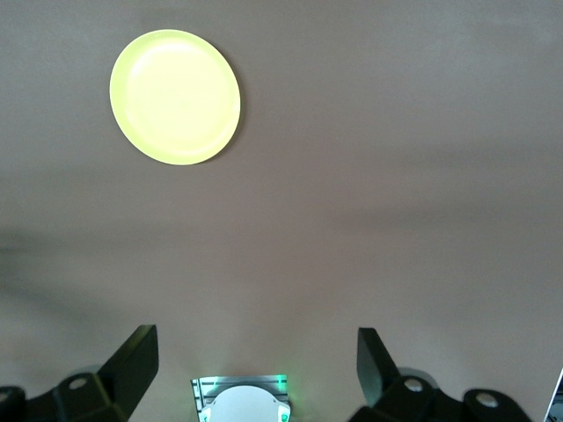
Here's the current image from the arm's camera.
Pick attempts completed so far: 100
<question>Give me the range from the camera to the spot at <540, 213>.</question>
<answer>about 57.5 cm</answer>
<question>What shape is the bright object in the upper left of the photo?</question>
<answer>Round, like a disc</answer>
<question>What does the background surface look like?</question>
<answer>A plain, smooth grey surface</answer>
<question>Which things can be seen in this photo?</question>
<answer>A yellow-green plate, two black gripper fingers, and a white rounded device with green-lit edges are in view.</answer>
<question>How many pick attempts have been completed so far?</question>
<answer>So far, 100 pick attempts have been completed.</answer>
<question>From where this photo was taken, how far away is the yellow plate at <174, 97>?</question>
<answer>about 49.5 cm</answer>
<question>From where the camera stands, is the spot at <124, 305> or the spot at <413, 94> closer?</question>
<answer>the spot at <413, 94></answer>
